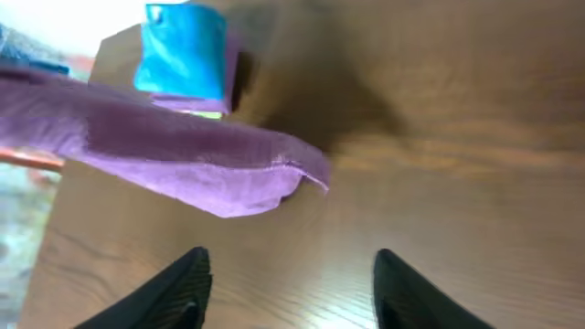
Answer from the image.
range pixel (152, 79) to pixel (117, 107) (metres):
0.28
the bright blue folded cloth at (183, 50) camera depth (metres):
0.40
